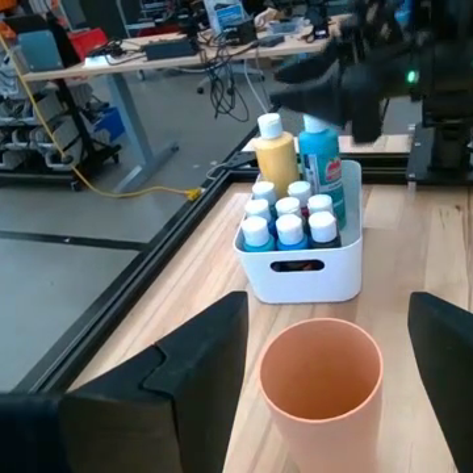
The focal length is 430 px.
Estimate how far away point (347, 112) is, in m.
0.383
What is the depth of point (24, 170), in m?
2.875
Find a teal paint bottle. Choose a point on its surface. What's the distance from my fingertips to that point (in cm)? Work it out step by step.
Where the fingertips would meet: at (332, 314), depth ≈ 11.0 cm
Teal paint bottle: at (319, 137), depth ≈ 46.6 cm
Forward = object depth - fingertip depth = 46.6 - 11.0 = 35.6 cm
Right of the fingertips ≈ 2.0 cm
Down from the fingertips ≈ -13.2 cm
Total distance = sqrt(forward^2 + right^2 + down^2) = sqrt(35.6^2 + 2.0^2 + (-13.2)^2) = 38.0 cm
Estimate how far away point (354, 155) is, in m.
0.734
